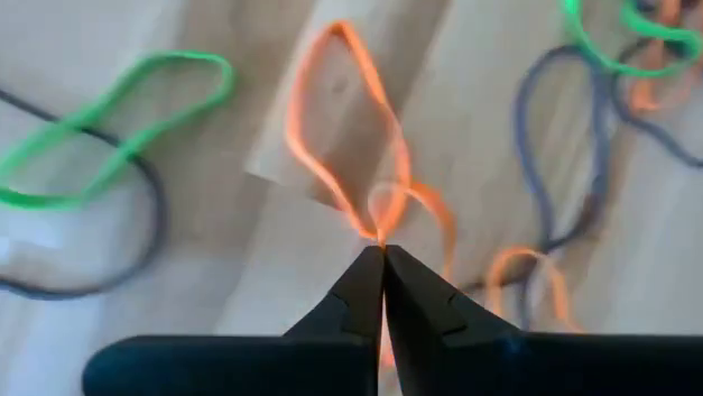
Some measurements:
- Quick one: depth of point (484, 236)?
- Around 14.8 cm
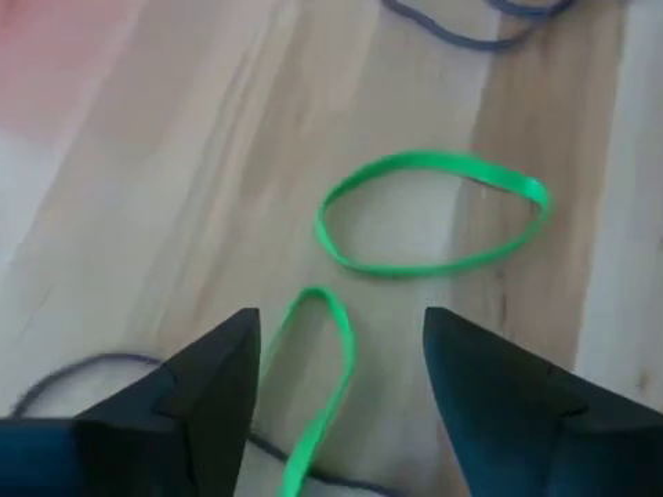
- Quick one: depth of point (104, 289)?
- Around 13.8 cm
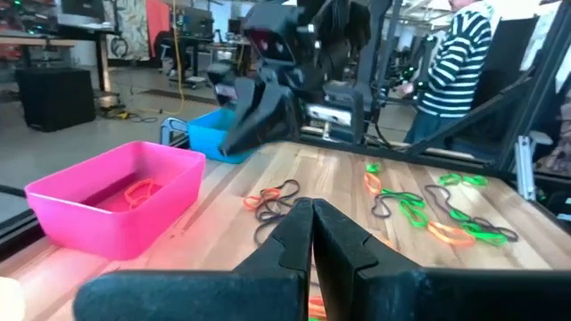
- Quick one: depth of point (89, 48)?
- Around 373.3 cm
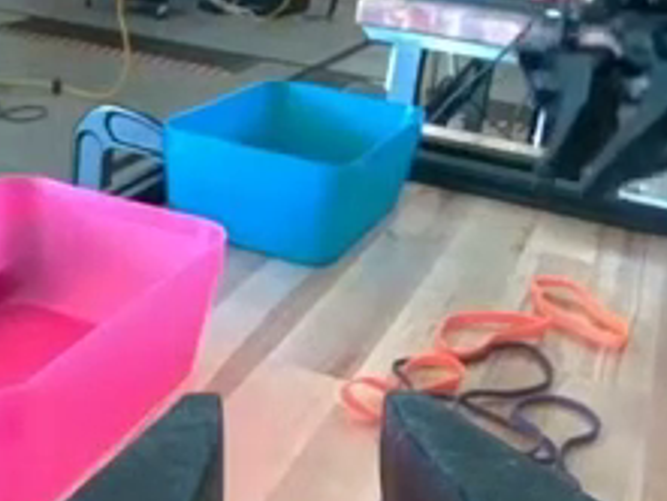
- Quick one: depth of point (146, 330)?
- Around 38.4 cm
